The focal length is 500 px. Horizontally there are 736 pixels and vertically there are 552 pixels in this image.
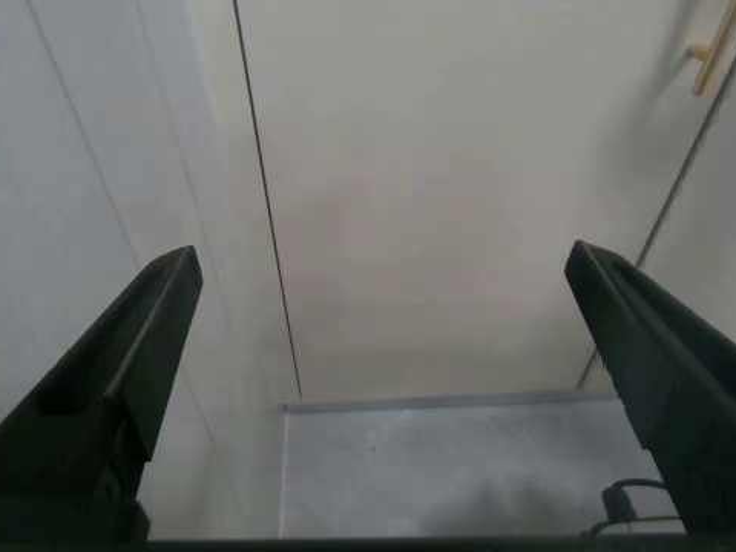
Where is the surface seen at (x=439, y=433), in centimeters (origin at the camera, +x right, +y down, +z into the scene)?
(10.9, 24.0, 75.7)

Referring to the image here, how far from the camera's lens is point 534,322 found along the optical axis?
660 mm

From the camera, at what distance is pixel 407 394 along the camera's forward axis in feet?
2.500

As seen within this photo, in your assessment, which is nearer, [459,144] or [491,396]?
[459,144]

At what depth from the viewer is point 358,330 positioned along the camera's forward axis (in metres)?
0.645

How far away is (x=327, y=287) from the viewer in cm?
59.1

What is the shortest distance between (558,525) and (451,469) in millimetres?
159

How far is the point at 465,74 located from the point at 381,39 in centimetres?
8.2

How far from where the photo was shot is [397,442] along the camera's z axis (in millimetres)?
744

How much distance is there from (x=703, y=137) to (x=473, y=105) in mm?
241

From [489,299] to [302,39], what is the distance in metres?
0.372

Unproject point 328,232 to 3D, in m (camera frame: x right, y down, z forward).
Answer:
(-0.042, -0.047, 0.539)

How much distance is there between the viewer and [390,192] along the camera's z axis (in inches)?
20.27

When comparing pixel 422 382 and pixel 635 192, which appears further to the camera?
pixel 422 382

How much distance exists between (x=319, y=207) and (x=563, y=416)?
1.749 ft

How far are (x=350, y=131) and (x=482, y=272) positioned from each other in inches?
9.23

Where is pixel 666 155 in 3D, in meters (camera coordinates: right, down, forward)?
(0.303, -0.122, 0.512)

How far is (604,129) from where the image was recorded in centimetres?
48.6

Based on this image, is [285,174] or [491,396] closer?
[285,174]

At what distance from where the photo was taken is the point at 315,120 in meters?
0.458

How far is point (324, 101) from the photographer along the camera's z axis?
17.63 inches
